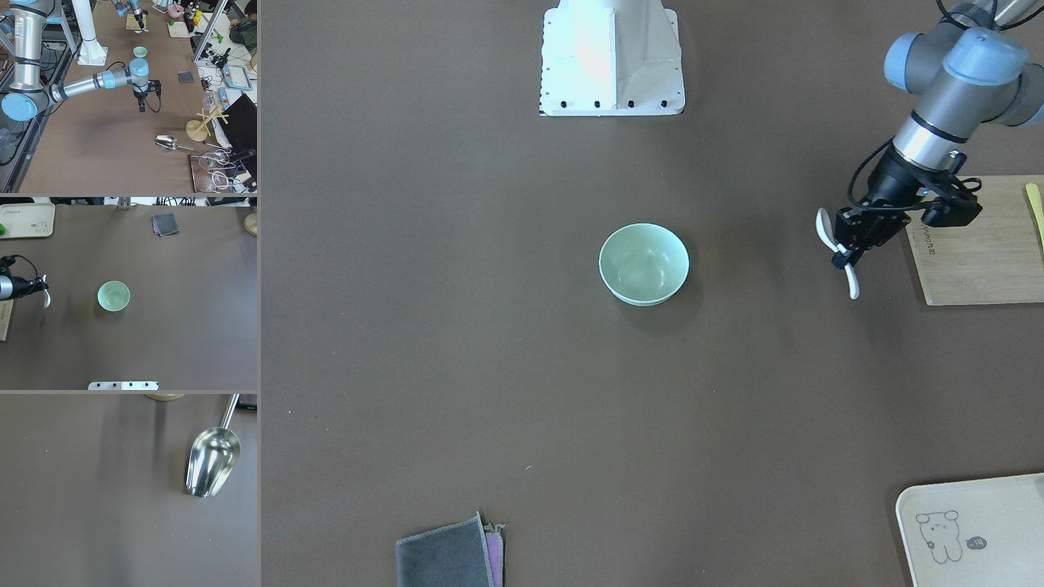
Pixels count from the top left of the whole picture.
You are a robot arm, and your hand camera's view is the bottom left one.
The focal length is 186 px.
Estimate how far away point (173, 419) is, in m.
0.428
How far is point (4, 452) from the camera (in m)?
0.433
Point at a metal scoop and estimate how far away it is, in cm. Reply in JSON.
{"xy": [212, 466], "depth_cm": 39.0}
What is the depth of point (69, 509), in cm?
41.5
